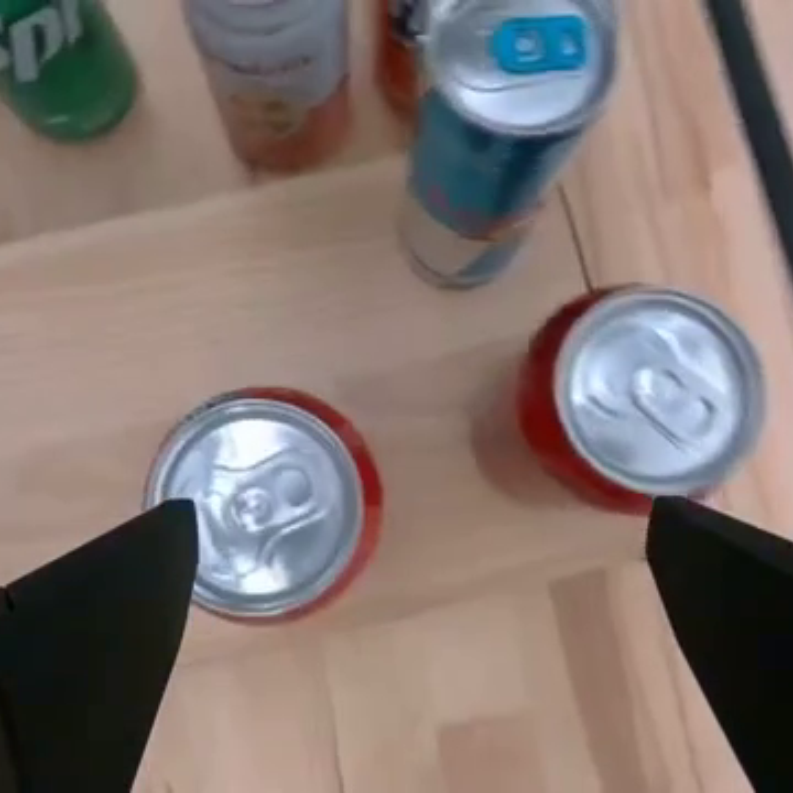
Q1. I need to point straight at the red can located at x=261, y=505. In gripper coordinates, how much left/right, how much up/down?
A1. 0.037 metres left, then 0.033 metres down

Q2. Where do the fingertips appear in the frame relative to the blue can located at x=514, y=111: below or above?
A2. Below

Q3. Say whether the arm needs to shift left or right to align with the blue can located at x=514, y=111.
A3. Right

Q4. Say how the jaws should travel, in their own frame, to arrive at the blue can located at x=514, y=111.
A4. 0.028 metres right, then 0.061 metres up, then 0.103 metres forward

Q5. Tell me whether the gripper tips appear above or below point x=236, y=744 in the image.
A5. Above

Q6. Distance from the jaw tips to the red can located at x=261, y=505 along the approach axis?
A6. Approximately 0.065 metres

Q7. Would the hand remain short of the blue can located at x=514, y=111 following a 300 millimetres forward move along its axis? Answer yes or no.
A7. No

